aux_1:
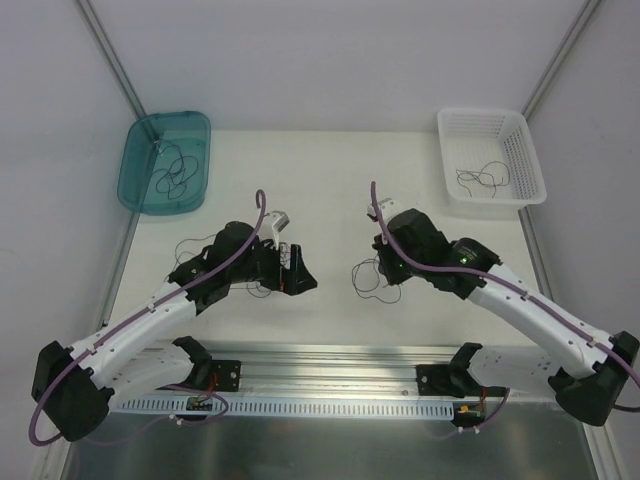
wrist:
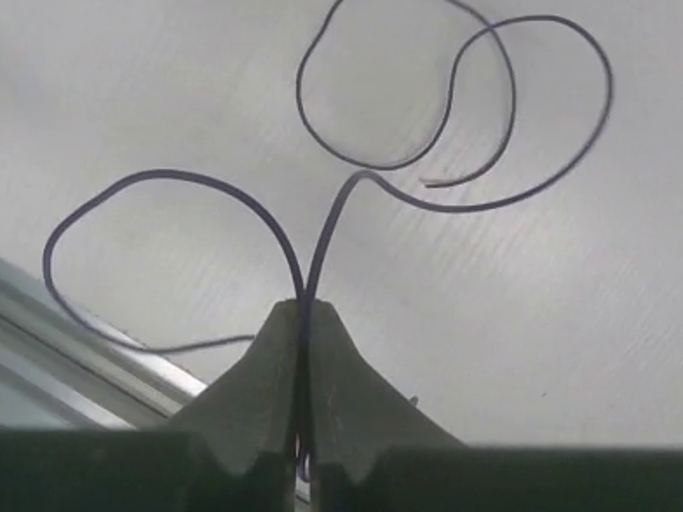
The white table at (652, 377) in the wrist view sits 35.2cm from the camera.
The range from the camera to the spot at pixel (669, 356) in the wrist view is 35.0cm.
